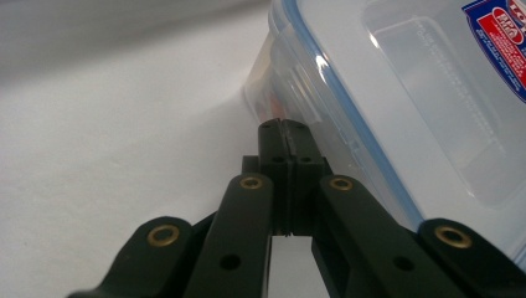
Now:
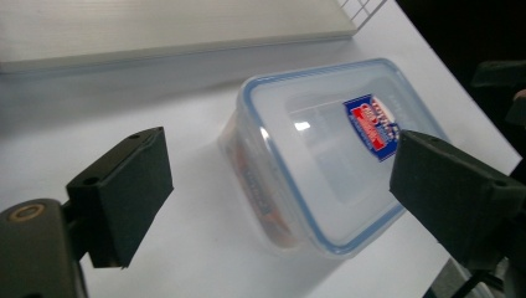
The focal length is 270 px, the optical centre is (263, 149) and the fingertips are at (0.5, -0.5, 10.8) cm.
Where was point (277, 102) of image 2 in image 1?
[346, 12]
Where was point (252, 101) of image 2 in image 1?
[301, 12]
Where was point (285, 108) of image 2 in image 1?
[363, 22]
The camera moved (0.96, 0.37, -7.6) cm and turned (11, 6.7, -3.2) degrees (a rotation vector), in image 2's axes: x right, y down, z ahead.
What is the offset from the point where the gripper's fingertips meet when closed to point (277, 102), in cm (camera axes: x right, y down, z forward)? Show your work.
Match in image 1: (346, 12)
Lens distortion: small
Without the rotation = (346, 12) rotated by (-11, -6.7, 3.2) degrees = (313, 78)
Shift in x = 313 - 277 = 36 px
Pixels from centre = 313 - 263 = 50 px
Depth = (focal length × move right - pixels from centre × move ahead) / shift = (270 × 0.96 - 50 × (-7.6)) / 36 = (259.2 - (-380)) / 36 = 639.2 / 36 = 17.8 cm
Right of the camera = (x - centre x) × depth / focal length = (277 - 263) × 17.8 / 270 = 0.9 cm
Down from the camera = (y - centre y) × depth / focal length = (102 - 149) × 17.8 / 270 = -3.1 cm
Offset = (right, down, depth) - fingertips = (0.9, -3.1, 17.8) - (0.5, -0.5, 10.8) = (0.4, -2.6, 7.0) cm
Between the fingers? no
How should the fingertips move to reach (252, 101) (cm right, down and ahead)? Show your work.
Match in image 1: (301, 12)
Lens distortion: small
Without the rotation = (301, 12) rotated by (-11, -6.7, 3.2) degrees = (273, 74)
Shift in y = 74 - 101 = -27 px
Pixels from centre = 74 - 149 = -75 px
Depth = (focal length × move down - pixels from centre × move ahead) / shift = (270 × 0.37 - (-75) × (-7.6)) / (-27) = (99.9 - 570) / (-27) = -470.1 / (-27) = 17.4 cm
Right of the camera = (x - centre x) × depth / focal length = (252 - 263) × 17.4 / 270 = -0.7 cm
Down from the camera = (y - centre y) × depth / focal length = (101 - 149) × 17.4 / 270 = -3.1 cm
Offset = (right, down, depth) - fingertips = (-0.7, -3.1, 17.4) - (0.5, -0.5, 10.8) = (-1.2, -2.6, 6.6) cm
Between the fingers? no
